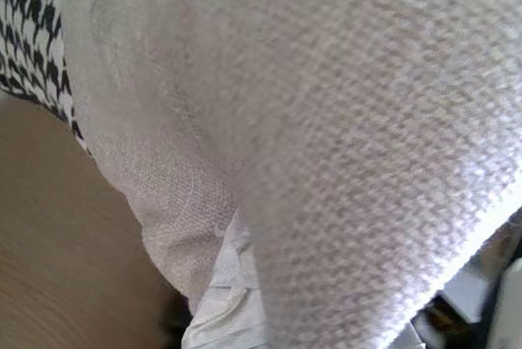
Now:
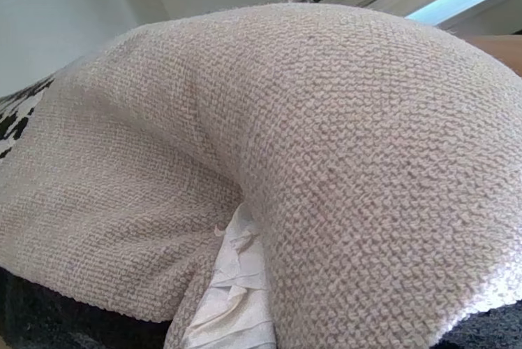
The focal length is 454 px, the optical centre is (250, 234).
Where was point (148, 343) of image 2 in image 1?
moved
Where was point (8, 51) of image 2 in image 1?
out of view
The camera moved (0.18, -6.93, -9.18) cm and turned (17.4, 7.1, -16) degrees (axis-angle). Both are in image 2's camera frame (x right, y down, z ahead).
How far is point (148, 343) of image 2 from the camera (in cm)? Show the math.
Same point in image 1: it moved, so can't triangulate
Depth by eye ≈ 12.3 cm
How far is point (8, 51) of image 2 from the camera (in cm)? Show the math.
Same point in image 1: out of view, so can't triangulate
Depth by eye ≈ 54.6 cm
